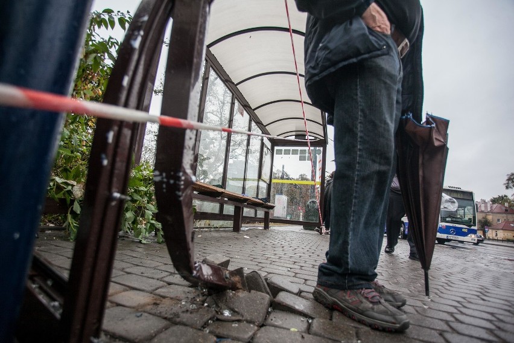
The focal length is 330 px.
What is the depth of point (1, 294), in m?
0.414
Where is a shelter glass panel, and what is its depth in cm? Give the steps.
Pixel: (214, 138)
Opposite edges: (209, 183), (219, 76)
Apparent size = √((219 - 209)² + (183 - 76)²) = 107 px
Real size ≈ 128.5 cm
Distance from the camera = focal length × real size / apparent size = 330 × 128.5 / 107 = 396.3 cm
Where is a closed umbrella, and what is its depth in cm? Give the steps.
Pixel: (423, 179)
Opposite edges: (426, 113), (426, 294)
Apparent size = 294 - 113 = 181 px
Real size ≈ 68.0 cm
Distance from the camera = focal length × real size / apparent size = 330 × 68.0 / 181 = 124.0 cm
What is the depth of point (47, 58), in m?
0.430
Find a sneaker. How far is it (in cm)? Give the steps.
Pixel: (363, 307)
Opposite edges: (314, 290), (409, 324)
Apparent size = √((409 - 314)² + (324 - 290)²) = 101 px
Real size ≈ 29.5 cm
Distance from the camera = focal length × real size / apparent size = 330 × 29.5 / 101 = 96.4 cm
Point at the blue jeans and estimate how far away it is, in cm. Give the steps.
Pixel: (361, 167)
Opposite edges: (349, 288), (385, 35)
Apparent size = √((385 - 349)² + (288 - 35)²) = 256 px
Real size ≈ 80.7 cm
Distance from the camera = focal length × real size / apparent size = 330 × 80.7 / 256 = 104.0 cm
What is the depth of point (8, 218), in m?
0.414
